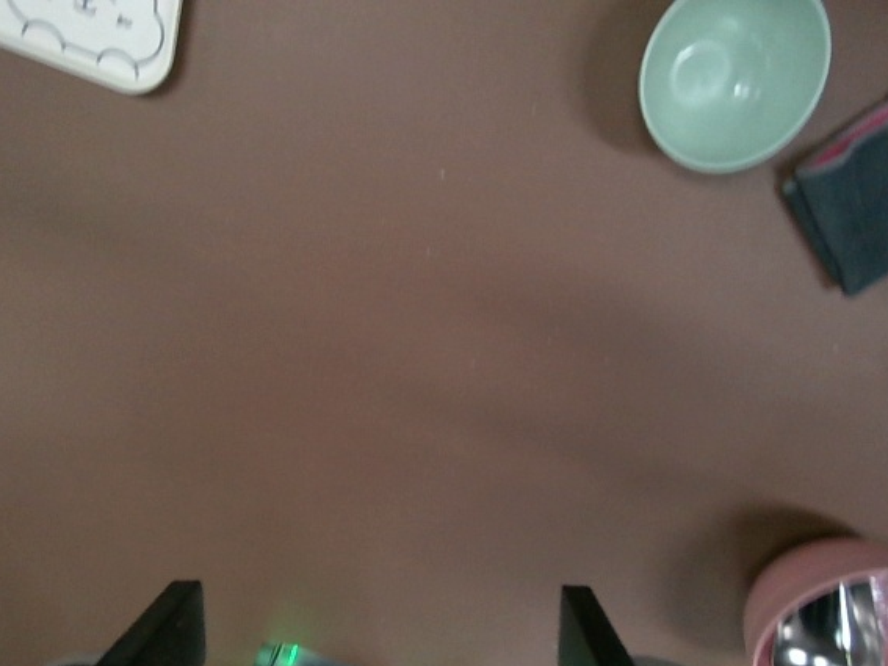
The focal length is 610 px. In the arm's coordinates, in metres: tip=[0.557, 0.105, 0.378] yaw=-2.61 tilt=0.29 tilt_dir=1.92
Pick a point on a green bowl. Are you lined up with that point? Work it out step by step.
Green bowl: at (732, 79)
Going straight down, the gripper lands at: (431, 276)
Error right in the picture ~ 0.219 m
Error up in the picture ~ 0.147 m
Picture right, in the arm's axes = (cos(yaw), sin(yaw)) = (cos(-2.61), sin(-2.61)) = (-0.862, -0.507)
Picture up, in the arm's axes = (-sin(yaw), cos(yaw)) = (0.507, -0.862)
Move = error right * picture right + error up * picture up = 0.219 * (-0.862, -0.507) + 0.147 * (0.507, -0.862) = (-0.114, -0.238) m
Goal = tip + move = (0.557, 0.105) + (-0.114, -0.238) = (0.443, -0.133) m
Length of the move = sqrt((-0.114)**2 + (-0.238)**2) = 0.264 m
Lined up (within 0.02 m)? 0.264 >= 0.02, so no
